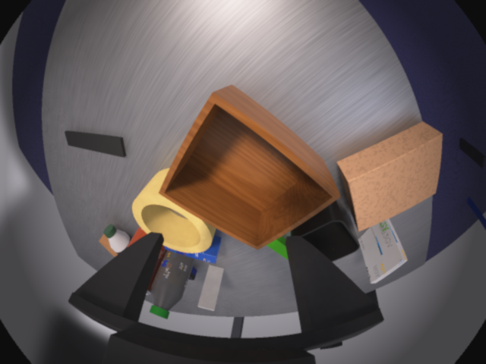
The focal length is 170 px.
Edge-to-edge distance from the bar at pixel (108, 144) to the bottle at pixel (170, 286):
16.7 centimeters
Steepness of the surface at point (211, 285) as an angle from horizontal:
90 degrees
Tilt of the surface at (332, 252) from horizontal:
90 degrees
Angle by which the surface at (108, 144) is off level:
0 degrees
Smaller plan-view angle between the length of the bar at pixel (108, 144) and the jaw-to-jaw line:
9 degrees
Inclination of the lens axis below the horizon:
53 degrees
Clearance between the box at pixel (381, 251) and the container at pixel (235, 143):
13.4 centimeters
